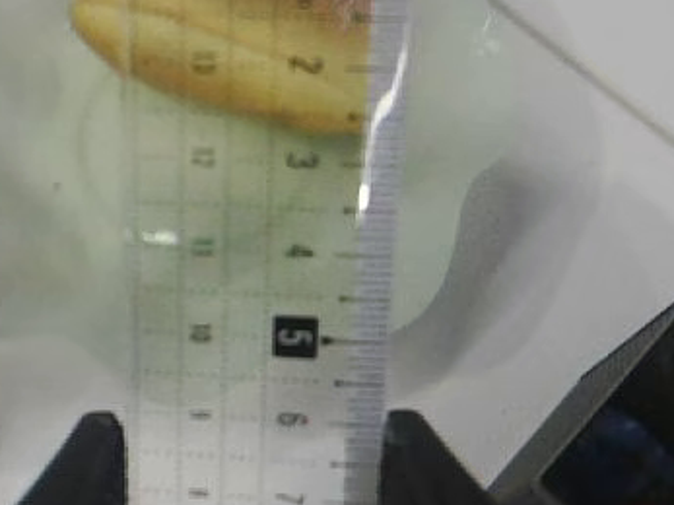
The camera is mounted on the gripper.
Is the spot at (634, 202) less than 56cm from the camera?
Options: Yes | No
Yes
